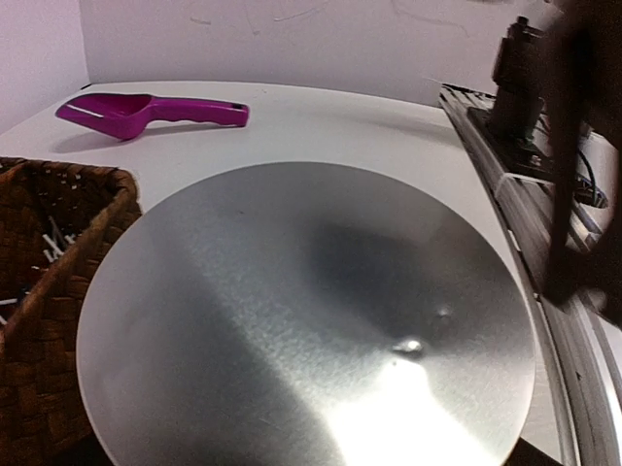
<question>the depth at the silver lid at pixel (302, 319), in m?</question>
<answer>0.052 m.</answer>
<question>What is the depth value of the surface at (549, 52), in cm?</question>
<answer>7.1 cm.</answer>
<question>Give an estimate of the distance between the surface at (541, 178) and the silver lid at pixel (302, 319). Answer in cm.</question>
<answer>35.9 cm.</answer>
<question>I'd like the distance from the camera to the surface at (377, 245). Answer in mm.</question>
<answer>65 mm.</answer>
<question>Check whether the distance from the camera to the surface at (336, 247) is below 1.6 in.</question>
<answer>No.</answer>
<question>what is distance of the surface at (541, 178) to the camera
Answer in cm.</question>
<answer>29.1 cm.</answer>
